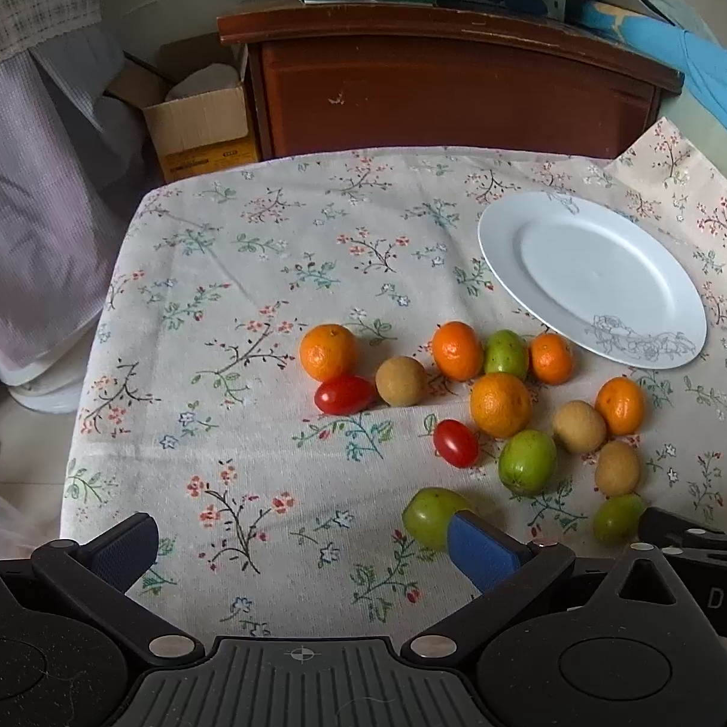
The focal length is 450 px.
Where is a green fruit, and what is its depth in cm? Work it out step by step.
Pixel: (431, 514)
Endpoints: (417, 542), (449, 490)
Apparent size = sqrt((449 - 417)^2 + (542 - 490)^2) = 61 px
Physical size ≈ 2.6 cm
Distance from the camera = focal length * physical size / apparent size = 450 * 2.6 / 61 = 19.2 cm
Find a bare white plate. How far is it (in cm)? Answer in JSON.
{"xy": [590, 276], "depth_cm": 28.1}
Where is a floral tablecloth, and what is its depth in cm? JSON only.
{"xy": [244, 264], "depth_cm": 31.5}
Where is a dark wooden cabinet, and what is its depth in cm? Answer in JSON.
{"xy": [446, 84], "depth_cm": 32.0}
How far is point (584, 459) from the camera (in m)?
0.206
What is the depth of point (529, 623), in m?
0.062
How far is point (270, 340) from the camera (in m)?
0.270
